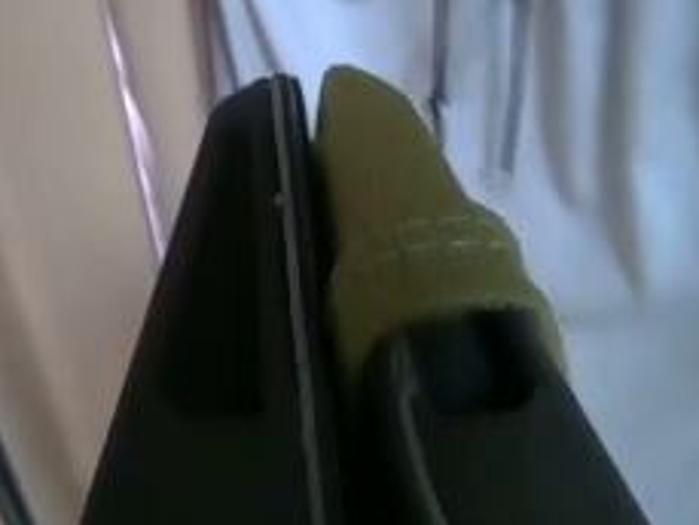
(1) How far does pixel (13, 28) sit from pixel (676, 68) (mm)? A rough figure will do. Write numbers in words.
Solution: three hundred eighty-five millimetres
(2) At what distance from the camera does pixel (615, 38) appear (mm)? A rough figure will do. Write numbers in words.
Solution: five hundred nine millimetres
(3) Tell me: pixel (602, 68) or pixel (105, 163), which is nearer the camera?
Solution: pixel (602, 68)
